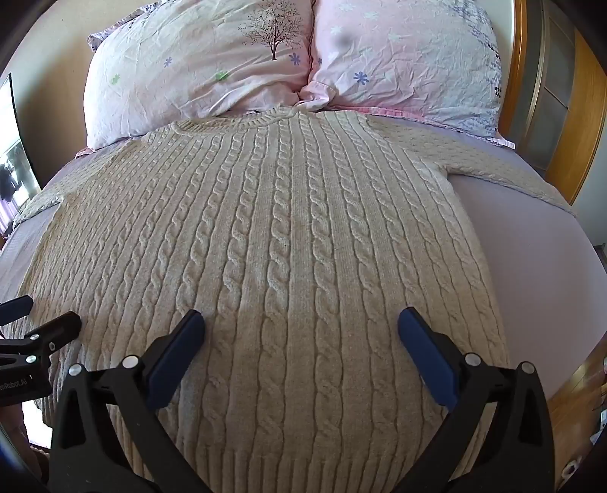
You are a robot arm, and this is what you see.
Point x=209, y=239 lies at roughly 14.7cm from the camera.
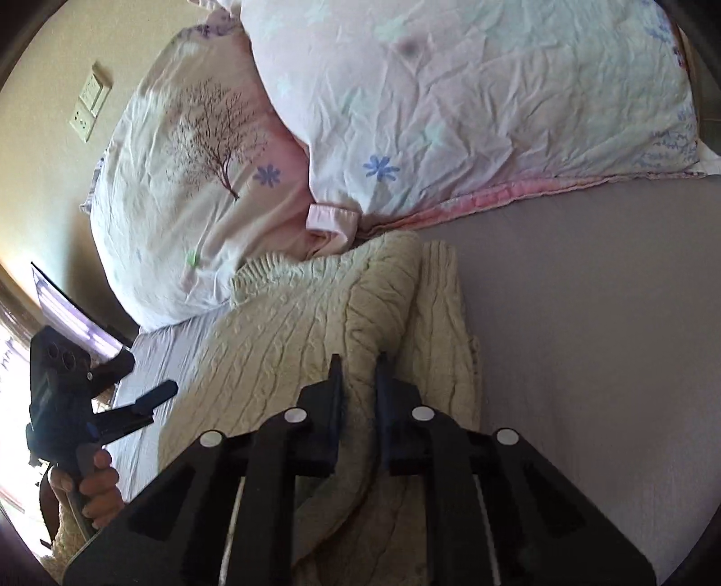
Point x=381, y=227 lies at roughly 24.8cm from the camera.
